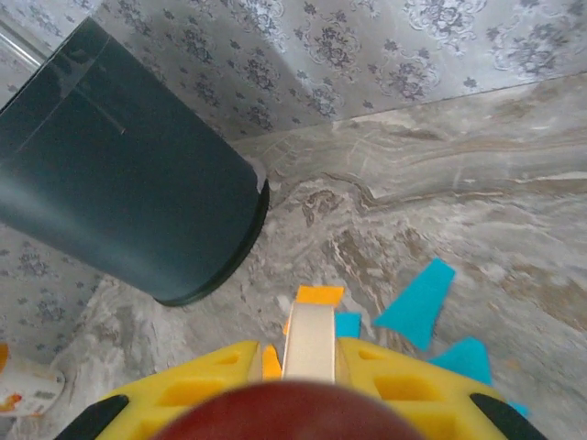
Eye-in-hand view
By my estimate, the spot at column 534, row 143 is 295 millimetres from the camera.
Seen from the camera, the spot at column 548, row 211 lies at a depth of 260 millimetres.
The estimated distance from the spot at column 104, row 23 to the spot at column 537, row 251 is 565 millimetres.
